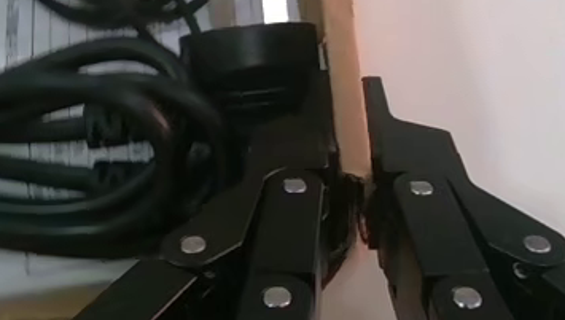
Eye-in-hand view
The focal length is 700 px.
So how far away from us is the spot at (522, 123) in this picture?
7.7 in
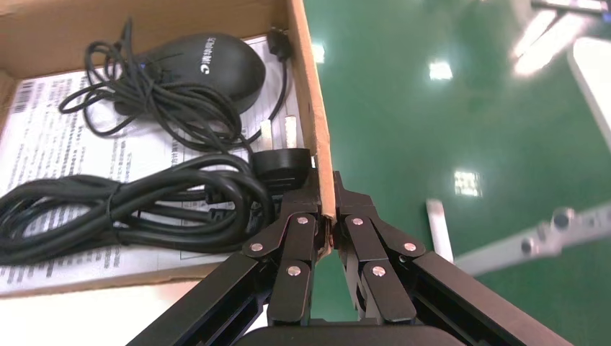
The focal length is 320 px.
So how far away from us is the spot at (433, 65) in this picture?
51.1 in
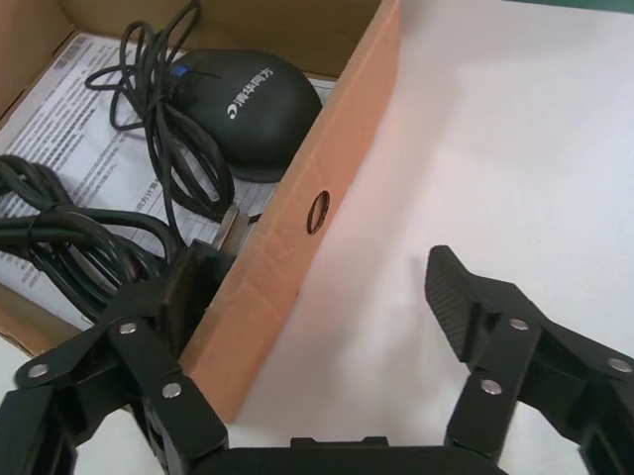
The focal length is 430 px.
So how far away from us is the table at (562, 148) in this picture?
7.9 in
